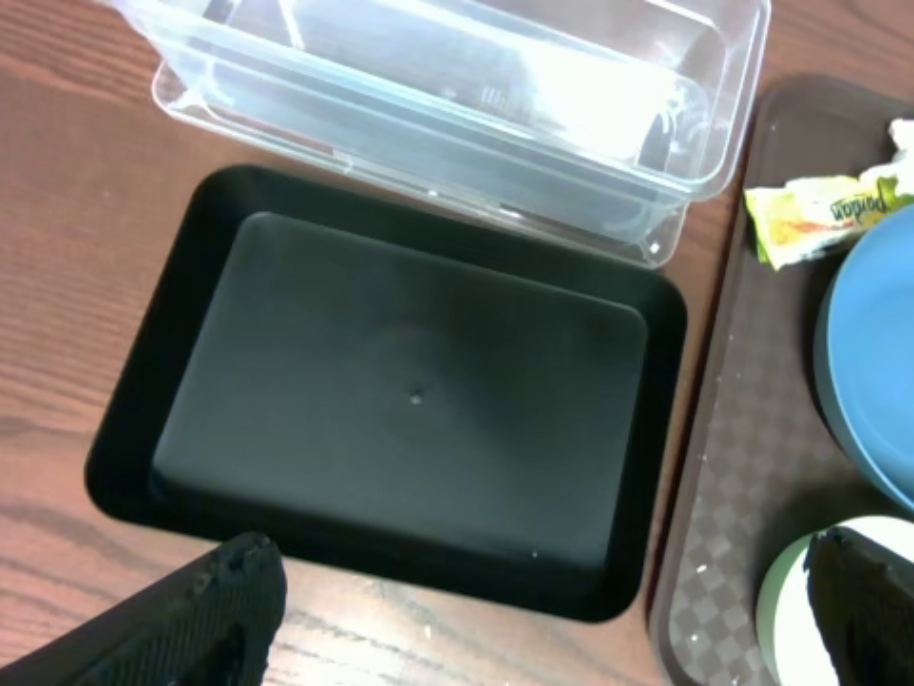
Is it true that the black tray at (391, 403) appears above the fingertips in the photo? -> Yes.
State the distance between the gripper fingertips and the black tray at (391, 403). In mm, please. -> I'd put it at 262 mm.
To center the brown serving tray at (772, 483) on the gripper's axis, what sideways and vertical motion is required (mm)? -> The gripper should go 135 mm to the right and 161 mm down.
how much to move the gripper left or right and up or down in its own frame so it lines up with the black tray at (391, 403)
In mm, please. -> To line the gripper up with the black tray at (391, 403) in its own frame, it should move 84 mm to the left and 108 mm down.
